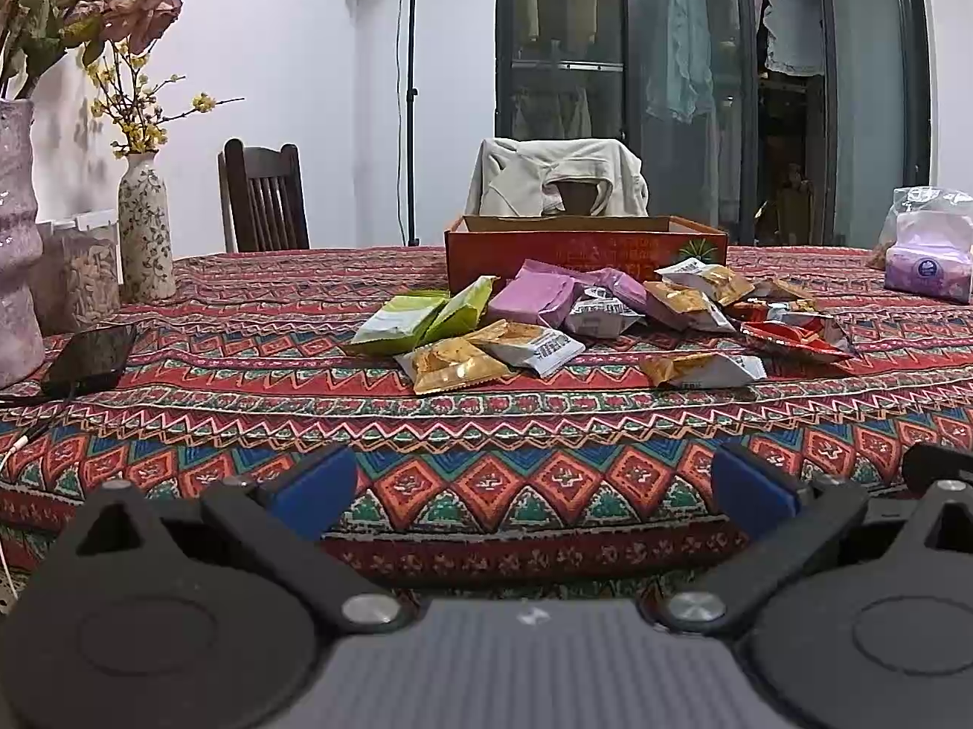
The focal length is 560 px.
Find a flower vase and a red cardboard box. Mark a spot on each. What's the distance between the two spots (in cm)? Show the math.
Flower vase: pixel (145, 236), depth: about 56.3 cm
Red cardboard box: pixel (480, 243), depth: about 60.4 cm
Difference across the image: about 42.5 cm
Depth difference = 60.4 - 56.3 = 4.1 cm
Total distance = sqrt(difference across the image^2 + depth difference^2) = sqrt(42.5^2 + 4.1^2) = 42.7 cm
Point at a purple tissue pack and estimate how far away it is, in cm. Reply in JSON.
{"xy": [930, 260], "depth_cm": 61.6}
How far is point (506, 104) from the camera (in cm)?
223.9
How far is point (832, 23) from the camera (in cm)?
223.4
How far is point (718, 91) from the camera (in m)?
2.455
